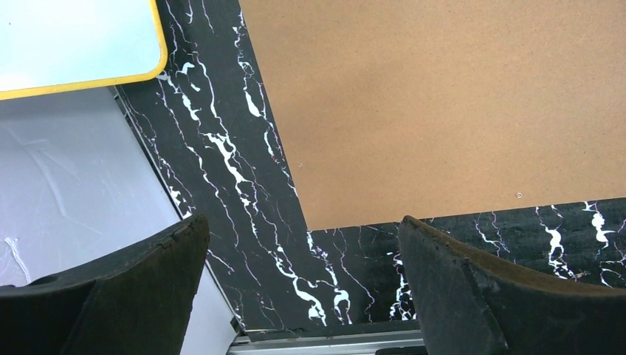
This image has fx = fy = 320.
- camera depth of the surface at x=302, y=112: 301 mm
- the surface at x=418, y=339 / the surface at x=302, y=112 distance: 298 mm
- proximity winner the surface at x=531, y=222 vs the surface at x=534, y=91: The surface at x=534, y=91
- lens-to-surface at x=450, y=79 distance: 257 mm
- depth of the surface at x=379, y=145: 293 mm
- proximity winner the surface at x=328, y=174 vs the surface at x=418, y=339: The surface at x=328, y=174
